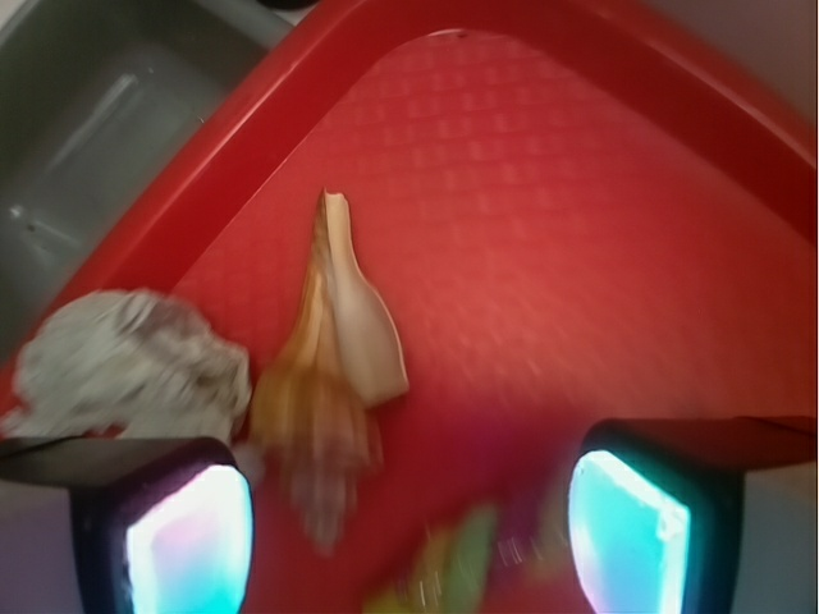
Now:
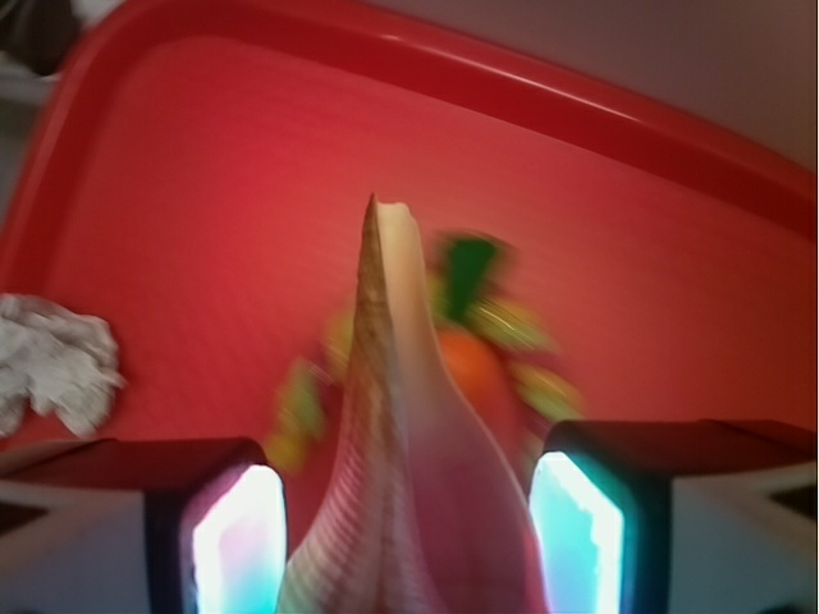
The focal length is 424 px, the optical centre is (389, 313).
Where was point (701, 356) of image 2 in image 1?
out of view
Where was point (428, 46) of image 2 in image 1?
[782, 135]
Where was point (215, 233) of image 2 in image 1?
[428, 264]
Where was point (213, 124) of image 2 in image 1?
[470, 126]
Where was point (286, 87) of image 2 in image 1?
[579, 115]
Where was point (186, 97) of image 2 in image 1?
[444, 82]
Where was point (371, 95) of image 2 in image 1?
[687, 164]
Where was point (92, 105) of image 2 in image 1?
[324, 48]
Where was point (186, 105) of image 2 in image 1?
[441, 91]
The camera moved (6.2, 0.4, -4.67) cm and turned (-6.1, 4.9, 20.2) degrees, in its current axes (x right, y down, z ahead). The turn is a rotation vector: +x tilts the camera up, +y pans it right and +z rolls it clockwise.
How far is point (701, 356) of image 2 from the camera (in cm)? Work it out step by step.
In image 1: out of view, so can't triangulate
Depth by eye ~ 15.9 cm
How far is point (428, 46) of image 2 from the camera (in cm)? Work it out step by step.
In image 1: (782, 135)
Lens distortion: too large to triangulate
Depth by eye ~ 15.3 cm
